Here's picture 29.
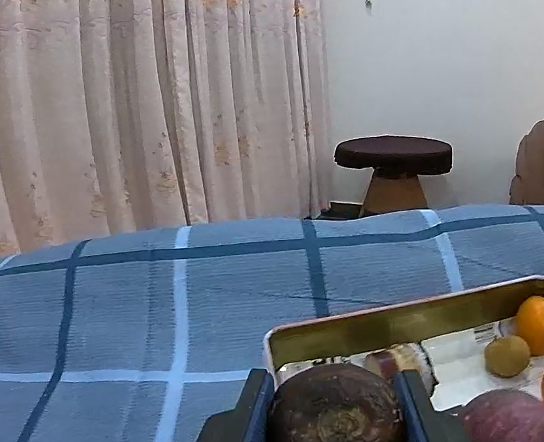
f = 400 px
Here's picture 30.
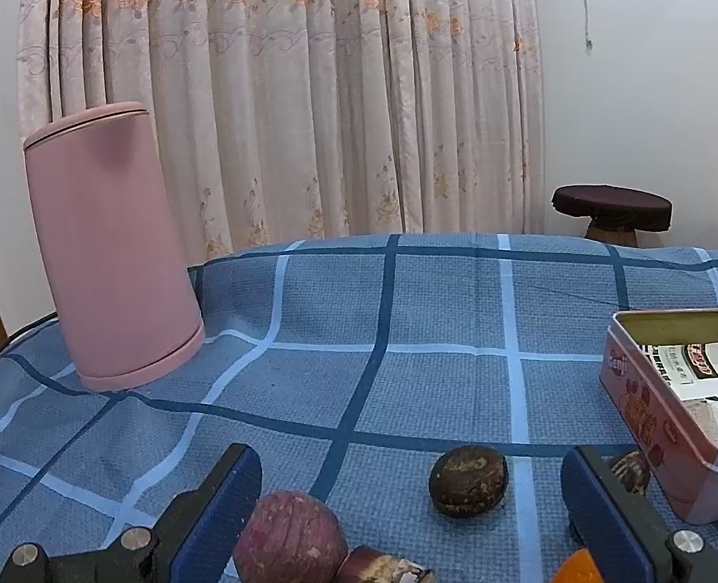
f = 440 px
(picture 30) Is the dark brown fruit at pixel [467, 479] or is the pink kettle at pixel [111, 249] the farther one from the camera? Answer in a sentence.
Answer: The pink kettle is deeper.
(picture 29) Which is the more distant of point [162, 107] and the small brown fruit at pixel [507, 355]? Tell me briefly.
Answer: Farther: point [162, 107]
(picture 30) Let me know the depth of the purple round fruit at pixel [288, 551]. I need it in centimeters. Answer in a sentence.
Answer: That's 12.9 cm.
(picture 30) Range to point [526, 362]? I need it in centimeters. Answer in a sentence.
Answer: The depth is 29.9 cm.
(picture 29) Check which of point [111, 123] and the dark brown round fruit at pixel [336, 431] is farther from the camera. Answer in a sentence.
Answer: That's point [111, 123].
